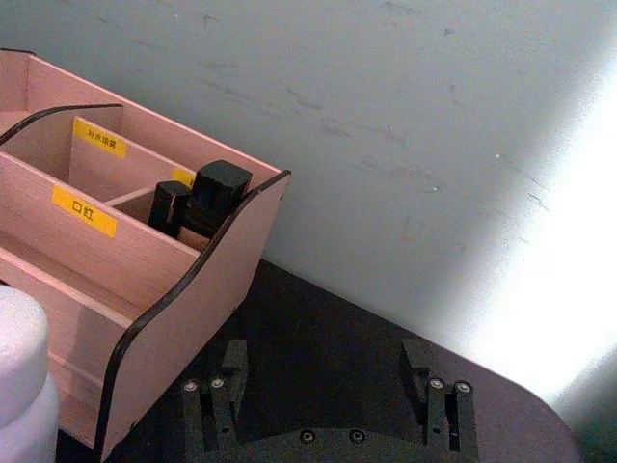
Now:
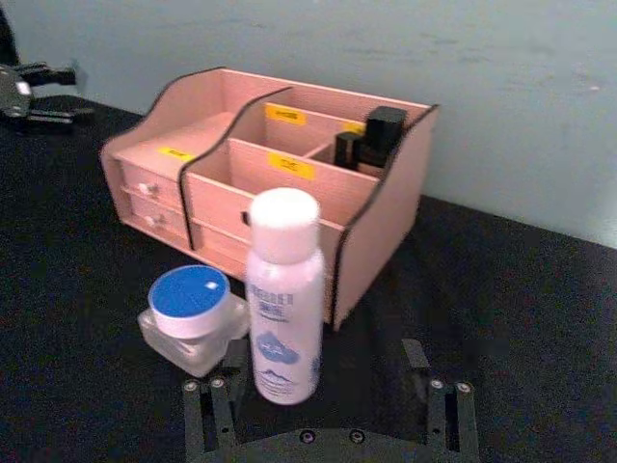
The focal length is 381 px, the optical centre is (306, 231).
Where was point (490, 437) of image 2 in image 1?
out of view
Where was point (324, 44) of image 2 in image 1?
[178, 67]
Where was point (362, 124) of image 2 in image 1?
[194, 178]
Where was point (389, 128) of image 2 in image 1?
[225, 194]
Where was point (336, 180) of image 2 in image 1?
[145, 245]
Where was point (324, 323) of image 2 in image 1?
[89, 447]
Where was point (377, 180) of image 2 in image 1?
[198, 255]
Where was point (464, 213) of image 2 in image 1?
[303, 288]
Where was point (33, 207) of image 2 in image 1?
out of view
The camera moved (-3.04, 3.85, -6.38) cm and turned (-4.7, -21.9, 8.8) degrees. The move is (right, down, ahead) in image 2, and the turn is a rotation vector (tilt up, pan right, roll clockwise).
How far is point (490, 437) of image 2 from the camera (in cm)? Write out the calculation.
Match in image 1: out of view, so can't triangulate
Estimated depth ≈ 24.1 cm
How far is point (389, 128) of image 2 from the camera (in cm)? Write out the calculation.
Match in image 1: (225, 194)
Lens distortion: small
Corrected for the turn = (225, 194) rotated by (4.7, 21.9, -8.8) degrees = (365, 164)
Disparity in y = 164 - 128 = 36 px
Pixels from centre = 164 - 231 = -67 px
Depth = (focal length * move down - pixels from centre * move ahead) / disparity = (381 * 3.85 - (-67) * (-6.38)) / 36 = (1466.85 - 427.46) / 36 = 1039.39 / 36 = 28.9 cm
